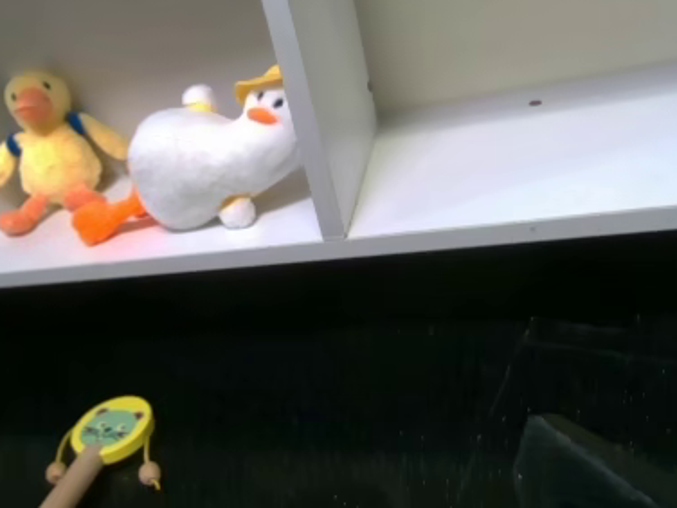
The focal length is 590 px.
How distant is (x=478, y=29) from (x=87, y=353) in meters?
0.380

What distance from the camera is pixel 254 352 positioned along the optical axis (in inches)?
15.48

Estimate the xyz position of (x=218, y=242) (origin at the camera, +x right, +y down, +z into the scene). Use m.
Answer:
(-0.072, -0.007, 0.348)

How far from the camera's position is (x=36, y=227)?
434 mm

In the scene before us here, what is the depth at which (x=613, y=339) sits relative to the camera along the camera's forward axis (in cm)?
34.6

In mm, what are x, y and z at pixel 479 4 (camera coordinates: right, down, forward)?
(100, -179, 435)

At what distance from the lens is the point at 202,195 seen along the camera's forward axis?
0.351 meters

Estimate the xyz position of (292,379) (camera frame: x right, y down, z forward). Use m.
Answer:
(-0.029, 0.076, 0.364)

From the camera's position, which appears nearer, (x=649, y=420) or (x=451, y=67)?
(x=649, y=420)

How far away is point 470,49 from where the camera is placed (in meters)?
0.453

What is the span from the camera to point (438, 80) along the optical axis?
0.469 meters

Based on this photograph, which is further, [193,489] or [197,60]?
[197,60]

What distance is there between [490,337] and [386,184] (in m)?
0.109

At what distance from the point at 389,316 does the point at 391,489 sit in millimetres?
133

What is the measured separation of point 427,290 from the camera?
415mm

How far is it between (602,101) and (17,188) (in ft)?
1.503

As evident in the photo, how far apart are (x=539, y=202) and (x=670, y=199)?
5.5cm

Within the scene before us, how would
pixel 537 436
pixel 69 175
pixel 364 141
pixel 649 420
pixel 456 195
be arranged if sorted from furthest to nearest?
pixel 69 175 → pixel 364 141 → pixel 456 195 → pixel 649 420 → pixel 537 436

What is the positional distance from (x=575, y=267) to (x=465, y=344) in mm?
100

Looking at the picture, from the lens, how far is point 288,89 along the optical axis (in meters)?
0.286

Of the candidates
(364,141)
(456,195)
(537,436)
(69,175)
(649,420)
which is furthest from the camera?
(69,175)

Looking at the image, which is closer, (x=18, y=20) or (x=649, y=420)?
(x=649, y=420)

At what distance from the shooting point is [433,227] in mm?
314
